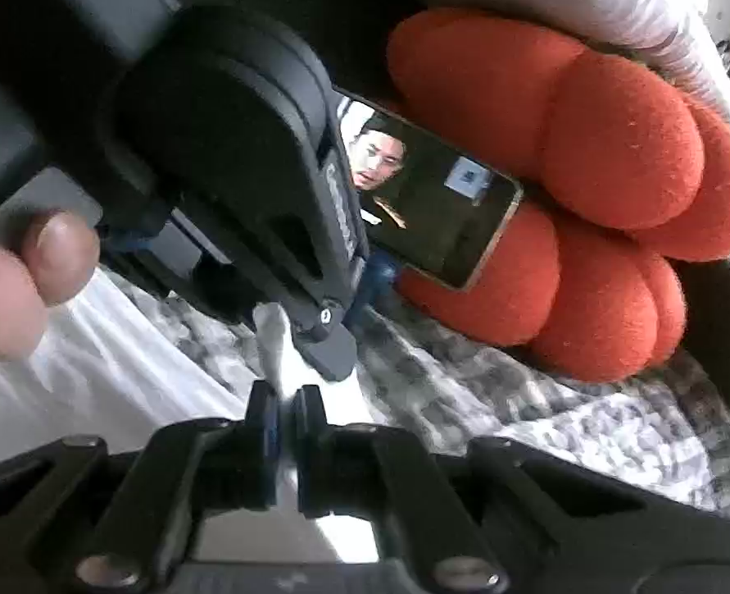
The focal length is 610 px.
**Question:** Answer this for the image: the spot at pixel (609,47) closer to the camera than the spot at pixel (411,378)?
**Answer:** No

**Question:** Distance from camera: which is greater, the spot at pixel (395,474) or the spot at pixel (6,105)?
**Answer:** Of the pair the spot at pixel (395,474) and the spot at pixel (6,105), the one farther out is the spot at pixel (6,105).

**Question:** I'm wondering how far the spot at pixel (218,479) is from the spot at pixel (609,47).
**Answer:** Taking depth into account, the spot at pixel (609,47) and the spot at pixel (218,479) are 46.6cm apart.

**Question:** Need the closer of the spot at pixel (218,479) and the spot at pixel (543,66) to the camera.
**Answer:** Of the spot at pixel (218,479) and the spot at pixel (543,66), the lower depth value goes to the spot at pixel (218,479).

